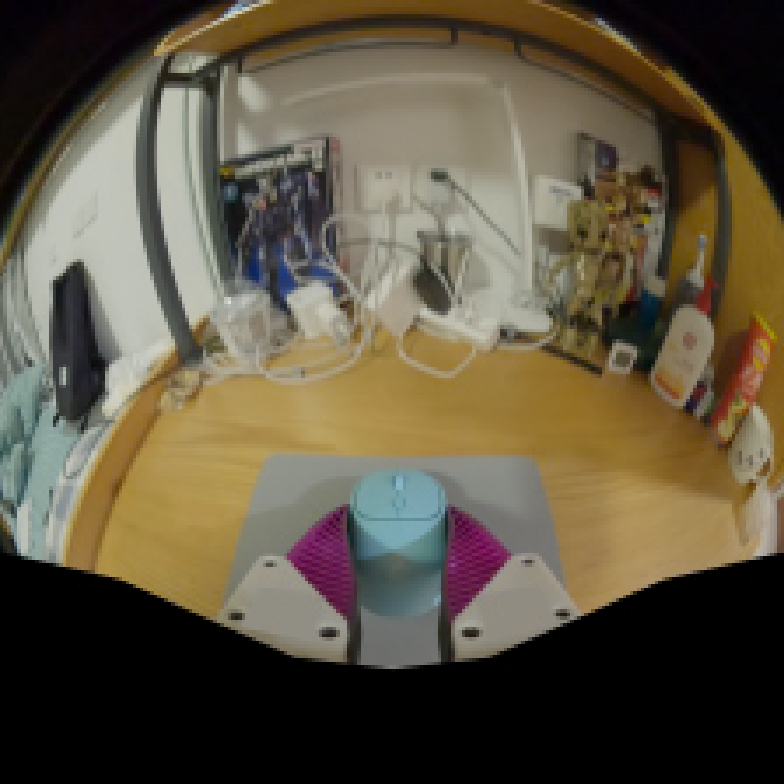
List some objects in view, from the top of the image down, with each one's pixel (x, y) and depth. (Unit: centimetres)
1. model kit box: [278, 201]; 37.3 cm
2. gold robot figurine: [596, 271]; 37.6 cm
3. white charger: [316, 313]; 42.6 cm
4. clear plastic cup: [239, 316]; 36.8 cm
5. white power strip: [484, 330]; 38.6 cm
6. gray mouse pad: [292, 495]; 25.2 cm

